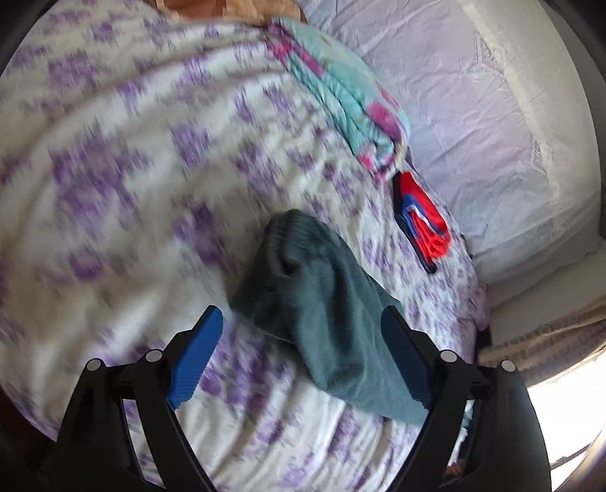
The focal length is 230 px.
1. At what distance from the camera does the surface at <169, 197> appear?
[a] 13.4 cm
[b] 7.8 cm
a
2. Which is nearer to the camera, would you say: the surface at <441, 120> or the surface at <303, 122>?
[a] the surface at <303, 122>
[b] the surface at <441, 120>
a
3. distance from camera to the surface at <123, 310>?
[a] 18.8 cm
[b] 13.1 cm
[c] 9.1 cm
c
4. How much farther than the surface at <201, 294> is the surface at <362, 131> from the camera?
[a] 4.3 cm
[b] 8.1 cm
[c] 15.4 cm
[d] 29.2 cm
d
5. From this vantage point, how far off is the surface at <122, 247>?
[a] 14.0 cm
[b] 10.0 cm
b
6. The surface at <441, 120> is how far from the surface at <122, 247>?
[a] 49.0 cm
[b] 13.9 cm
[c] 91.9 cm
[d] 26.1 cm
c
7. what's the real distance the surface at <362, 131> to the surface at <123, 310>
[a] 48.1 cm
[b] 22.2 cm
a
